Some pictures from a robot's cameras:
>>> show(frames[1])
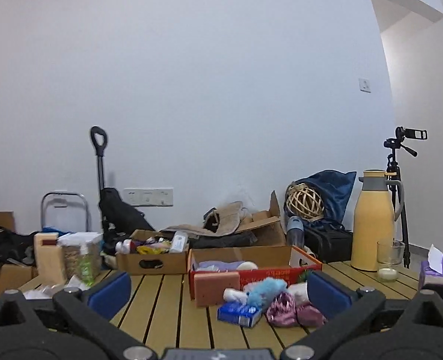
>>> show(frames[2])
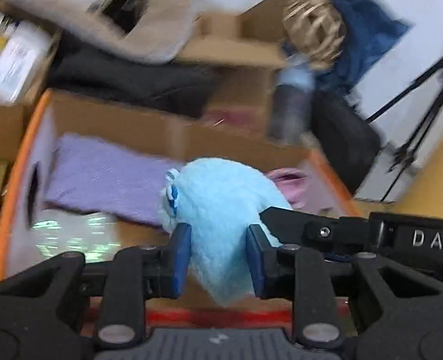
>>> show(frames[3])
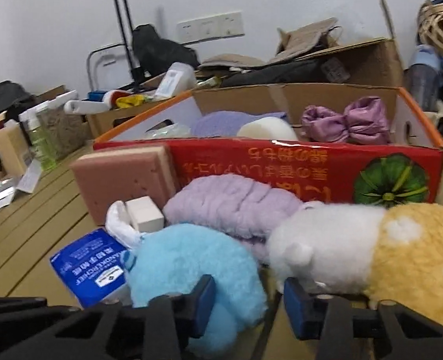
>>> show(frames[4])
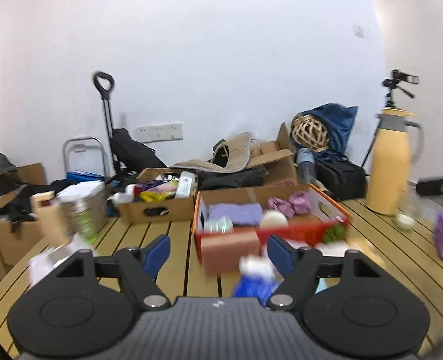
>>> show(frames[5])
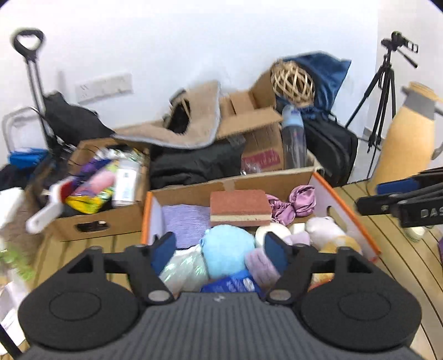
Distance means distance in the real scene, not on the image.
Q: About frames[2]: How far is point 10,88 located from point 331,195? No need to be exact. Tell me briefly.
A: Close to 351 millimetres.
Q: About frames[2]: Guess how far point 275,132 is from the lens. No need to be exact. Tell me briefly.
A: Somewhere near 577 millimetres.
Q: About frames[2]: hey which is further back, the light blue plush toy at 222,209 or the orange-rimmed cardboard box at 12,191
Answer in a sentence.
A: The orange-rimmed cardboard box is the farther one.
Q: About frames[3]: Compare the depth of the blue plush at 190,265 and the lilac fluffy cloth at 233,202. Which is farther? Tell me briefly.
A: Farther: the lilac fluffy cloth
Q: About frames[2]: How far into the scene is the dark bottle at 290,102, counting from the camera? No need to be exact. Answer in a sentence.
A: Its depth is about 589 millimetres.
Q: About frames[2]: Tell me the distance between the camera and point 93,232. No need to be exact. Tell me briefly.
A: About 219 millimetres from the camera.
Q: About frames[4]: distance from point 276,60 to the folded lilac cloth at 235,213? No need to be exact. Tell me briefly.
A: Just about 892 millimetres.
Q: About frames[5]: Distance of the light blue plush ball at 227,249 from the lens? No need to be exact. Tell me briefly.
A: Around 283 millimetres.
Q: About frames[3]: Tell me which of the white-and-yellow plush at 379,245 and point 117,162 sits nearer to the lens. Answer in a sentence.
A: It's the white-and-yellow plush at 379,245.
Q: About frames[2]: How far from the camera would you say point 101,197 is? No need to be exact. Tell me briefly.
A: Maybe 288 millimetres.
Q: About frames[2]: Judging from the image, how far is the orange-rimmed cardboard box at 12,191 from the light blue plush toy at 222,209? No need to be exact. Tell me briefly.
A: Just about 138 millimetres.
